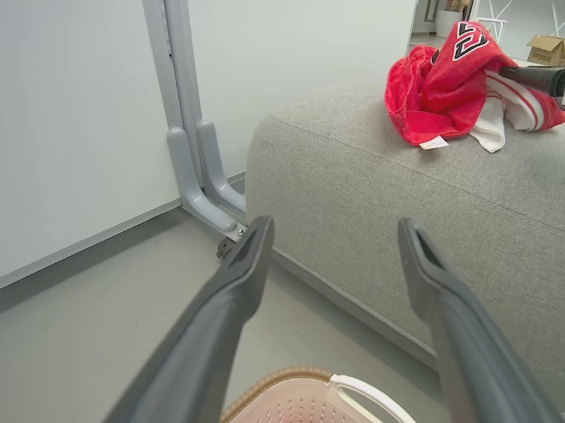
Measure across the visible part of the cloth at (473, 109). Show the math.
Physical span ≈ 13.8 cm
Edge pixels: (439, 48), (496, 149)
Span in pixels = sqrt((496 - 439)^2 + (149 - 48)^2) = 116 px
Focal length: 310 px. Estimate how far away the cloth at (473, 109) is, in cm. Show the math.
Depth = focal length * physical span / span in pixels = 310 * 13.8 / 116 = 36.9 cm
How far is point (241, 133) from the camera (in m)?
0.765
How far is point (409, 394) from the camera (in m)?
0.467
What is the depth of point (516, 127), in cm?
39.8
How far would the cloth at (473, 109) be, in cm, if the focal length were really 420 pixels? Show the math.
Depth = focal length * physical span / span in pixels = 420 * 13.8 / 116 = 50.0 cm
